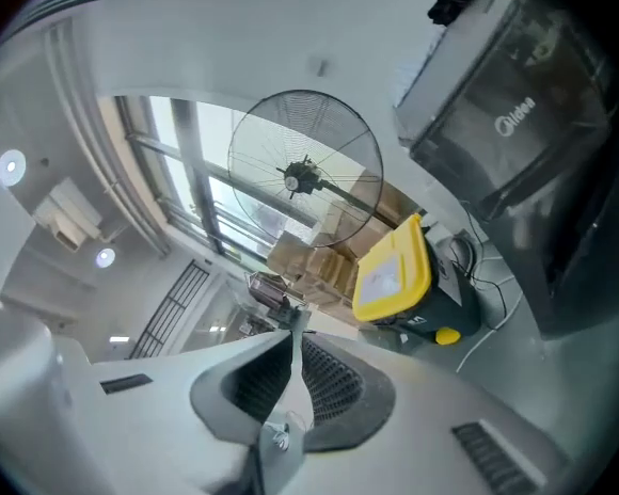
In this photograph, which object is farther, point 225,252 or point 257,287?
point 225,252

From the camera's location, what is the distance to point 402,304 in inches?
18.21

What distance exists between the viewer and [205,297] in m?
4.02

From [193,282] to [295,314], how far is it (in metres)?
3.37

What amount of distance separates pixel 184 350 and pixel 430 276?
5.46 metres

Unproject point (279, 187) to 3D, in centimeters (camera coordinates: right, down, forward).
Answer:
(-15.9, -32.2, 81.1)

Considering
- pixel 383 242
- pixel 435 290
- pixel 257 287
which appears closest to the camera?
pixel 435 290

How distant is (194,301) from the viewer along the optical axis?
3798mm

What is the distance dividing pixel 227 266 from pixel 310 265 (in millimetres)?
3569

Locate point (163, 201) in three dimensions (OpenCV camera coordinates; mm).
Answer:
(-3585, -1178, 2998)

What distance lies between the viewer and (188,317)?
139.44 inches

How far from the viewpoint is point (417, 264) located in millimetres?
463

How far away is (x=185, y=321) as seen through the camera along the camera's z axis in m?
3.44

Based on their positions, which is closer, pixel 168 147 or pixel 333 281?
pixel 333 281

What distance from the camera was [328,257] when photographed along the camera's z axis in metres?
1.11

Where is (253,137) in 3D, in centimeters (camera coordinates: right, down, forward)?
(-26.5, -54.0, 66.1)

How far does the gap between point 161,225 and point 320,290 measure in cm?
516.5

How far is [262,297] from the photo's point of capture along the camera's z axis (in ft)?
10.19

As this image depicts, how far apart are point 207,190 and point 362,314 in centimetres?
257.4

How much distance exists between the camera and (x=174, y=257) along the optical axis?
434.8 cm

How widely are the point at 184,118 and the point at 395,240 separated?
2260 mm

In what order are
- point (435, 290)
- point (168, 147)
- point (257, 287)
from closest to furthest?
point (435, 290) < point (168, 147) < point (257, 287)

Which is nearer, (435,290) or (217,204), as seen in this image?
(435,290)
